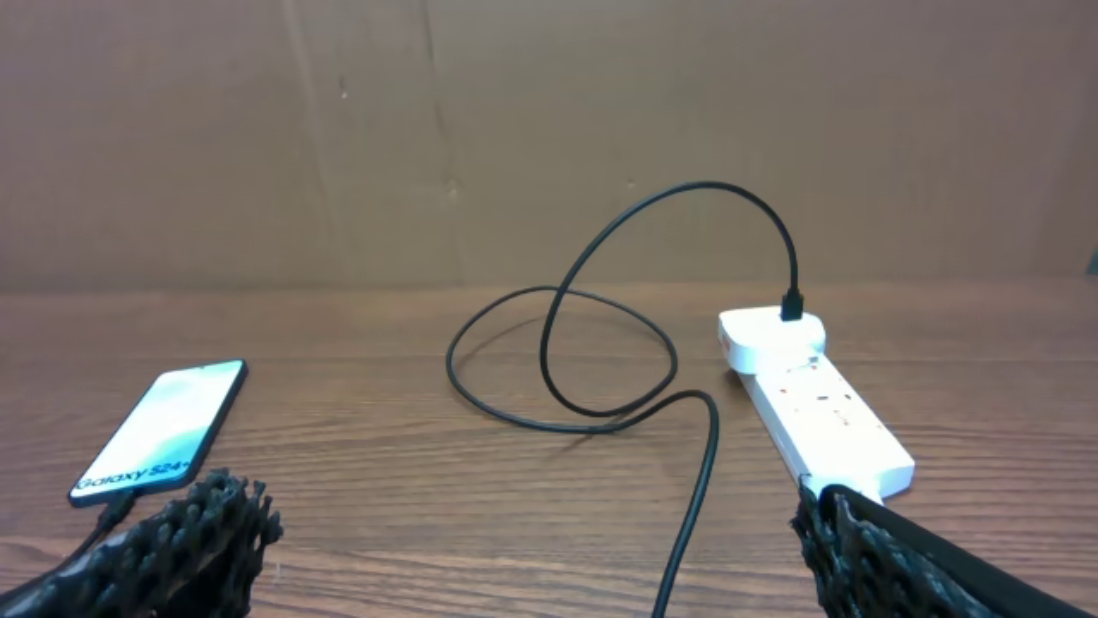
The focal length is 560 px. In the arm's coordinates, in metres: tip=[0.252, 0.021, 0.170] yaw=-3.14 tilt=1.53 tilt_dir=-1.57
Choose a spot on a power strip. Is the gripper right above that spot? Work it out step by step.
Power strip: at (841, 448)
Going straight down, the gripper lands: below the image
Offset right in the image: about 0.162 m
Offset up in the image: about 0.185 m
Image right, in the arm's axes = (cos(yaw), sin(yaw)) = (cos(-3.14), sin(-3.14)) = (-1.000, -0.002)
Image up, in the arm's axes = (-sin(yaw), cos(yaw)) = (0.002, -1.000)
Move = offset right * image right + offset up * image up = 0.162 * (-1.000, -0.002) + 0.185 * (0.002, -1.000) = (-0.162, -0.185) m
Target = tip + move = (0.252, 0.021) + (-0.162, -0.185) = (0.090, -0.164) m
Distance to move = sqrt((-0.162)^2 + (-0.185)^2) = 0.246 m
Lined up (within 0.02 m)? 0.246 >= 0.02, so no
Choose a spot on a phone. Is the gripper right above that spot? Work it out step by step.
Phone: at (150, 457)
Going straight down, the gripper lands: below the image
Offset right in the image: about -0.292 m
Offset up in the image: about 0.228 m
Image right, in the arm's axes = (cos(yaw), sin(yaw)) = (cos(-3.14), sin(-3.14)) = (-1.000, -0.002)
Image up, in the arm's axes = (-sin(yaw), cos(yaw)) = (0.002, -1.000)
Move = offset right * image right + offset up * image up = -0.292 * (-1.000, -0.002) + 0.228 * (0.002, -1.000) = (0.292, -0.227) m
Target = tip + move = (0.252, 0.021) + (0.292, -0.227) = (0.544, -0.206) m
Distance to move = sqrt(0.292^2 + (-0.227)^2) = 0.370 m
Lined up (within 0.02 m)? 0.370 >= 0.02, so no
